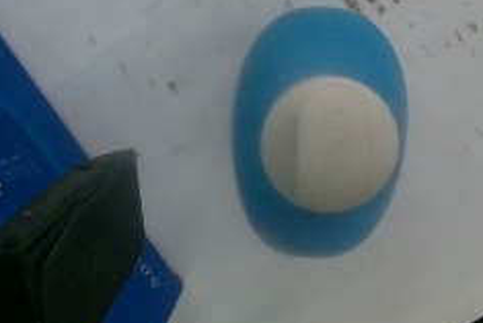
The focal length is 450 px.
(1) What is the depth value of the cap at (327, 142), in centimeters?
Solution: Approximately 10.0 cm.
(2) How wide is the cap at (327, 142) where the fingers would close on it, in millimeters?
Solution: Approximately 32 mm.
